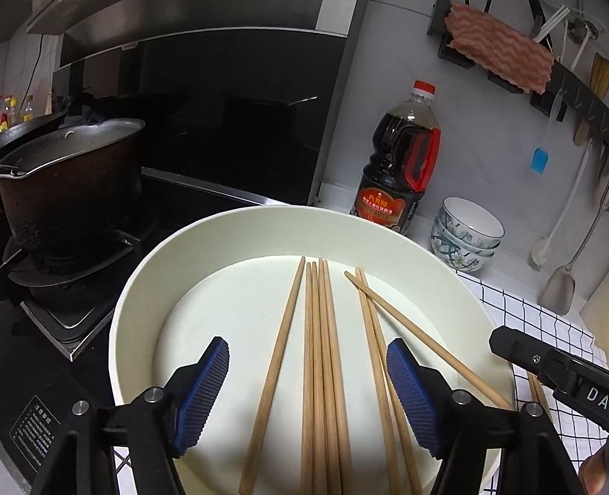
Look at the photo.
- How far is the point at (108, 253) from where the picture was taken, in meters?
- Roughly 0.214 m.
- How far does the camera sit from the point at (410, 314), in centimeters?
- Approximately 26.3 cm.
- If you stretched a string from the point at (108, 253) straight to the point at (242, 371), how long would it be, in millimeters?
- Somewhere around 171 mm.
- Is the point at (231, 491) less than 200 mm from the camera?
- Yes
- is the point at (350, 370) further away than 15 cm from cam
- Yes
